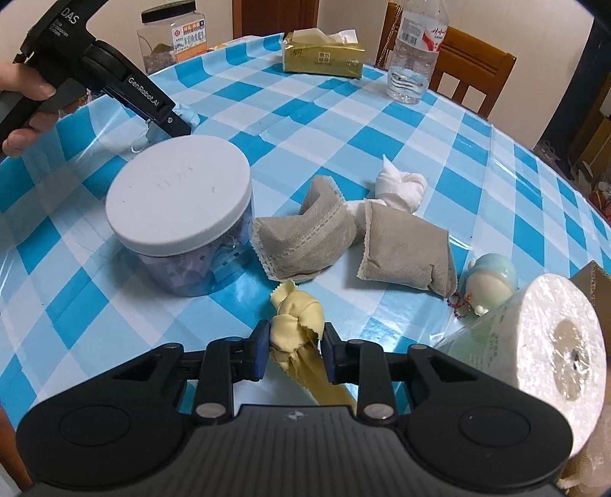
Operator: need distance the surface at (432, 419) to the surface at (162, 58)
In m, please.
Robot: around 0.525 meters
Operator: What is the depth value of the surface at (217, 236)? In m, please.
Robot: around 0.149 meters
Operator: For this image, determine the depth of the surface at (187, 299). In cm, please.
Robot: around 18.9 centimeters
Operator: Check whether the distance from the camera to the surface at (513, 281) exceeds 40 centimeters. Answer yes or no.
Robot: no
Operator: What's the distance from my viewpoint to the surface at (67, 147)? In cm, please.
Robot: around 23.7 centimeters
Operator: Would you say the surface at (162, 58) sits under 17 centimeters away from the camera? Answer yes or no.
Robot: no
